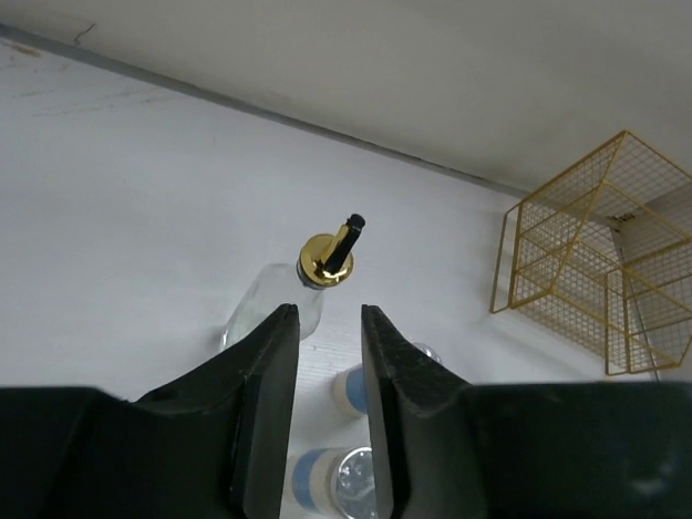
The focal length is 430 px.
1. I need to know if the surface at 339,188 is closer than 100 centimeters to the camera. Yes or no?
Yes
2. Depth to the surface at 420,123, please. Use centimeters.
About 68.8 centimeters
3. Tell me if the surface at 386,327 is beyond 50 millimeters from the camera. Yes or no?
Yes
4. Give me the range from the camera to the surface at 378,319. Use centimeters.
About 12.4 centimeters
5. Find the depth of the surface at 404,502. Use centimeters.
About 6.6 centimeters
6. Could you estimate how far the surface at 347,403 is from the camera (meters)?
About 0.492 meters
